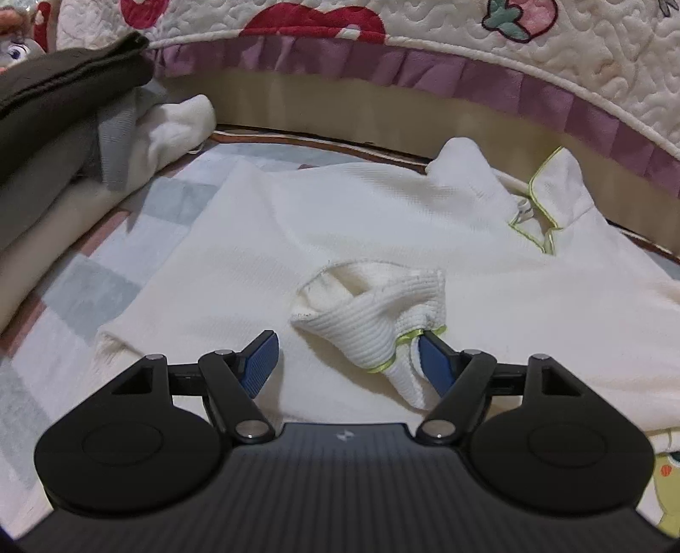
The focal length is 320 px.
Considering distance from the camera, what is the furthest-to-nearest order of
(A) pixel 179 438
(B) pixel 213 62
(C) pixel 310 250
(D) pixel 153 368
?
(B) pixel 213 62, (C) pixel 310 250, (D) pixel 153 368, (A) pixel 179 438

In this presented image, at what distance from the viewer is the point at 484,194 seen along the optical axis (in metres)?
0.25

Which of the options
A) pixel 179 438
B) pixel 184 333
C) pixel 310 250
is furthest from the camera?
pixel 310 250

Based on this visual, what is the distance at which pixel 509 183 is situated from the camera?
0.929ft

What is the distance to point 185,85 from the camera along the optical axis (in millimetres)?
336

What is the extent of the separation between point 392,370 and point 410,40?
293 millimetres

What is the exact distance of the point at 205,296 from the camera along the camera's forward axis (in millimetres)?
201

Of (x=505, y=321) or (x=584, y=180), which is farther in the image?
(x=584, y=180)

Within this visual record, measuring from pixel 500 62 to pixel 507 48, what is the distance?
0.02m

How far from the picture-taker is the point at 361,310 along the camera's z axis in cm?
14.1

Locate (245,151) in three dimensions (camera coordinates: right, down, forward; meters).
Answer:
(-0.121, -0.143, 0.361)

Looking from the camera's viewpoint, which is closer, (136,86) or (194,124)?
(136,86)

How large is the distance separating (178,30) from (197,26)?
31 mm

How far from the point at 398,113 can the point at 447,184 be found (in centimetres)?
11.3

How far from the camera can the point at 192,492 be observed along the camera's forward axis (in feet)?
0.14

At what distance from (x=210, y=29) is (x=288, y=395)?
1.324ft

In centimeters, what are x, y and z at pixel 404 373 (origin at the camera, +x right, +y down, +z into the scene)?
(2.8, 4.9, 14.2)

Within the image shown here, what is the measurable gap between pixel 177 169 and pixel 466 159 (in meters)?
0.32

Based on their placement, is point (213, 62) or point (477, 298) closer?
point (477, 298)

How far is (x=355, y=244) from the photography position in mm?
228

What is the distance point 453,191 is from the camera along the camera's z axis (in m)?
0.26

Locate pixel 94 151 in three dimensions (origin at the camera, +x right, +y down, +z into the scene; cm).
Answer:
(-24.8, -11.5, 22.7)

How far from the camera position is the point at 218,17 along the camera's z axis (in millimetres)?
272
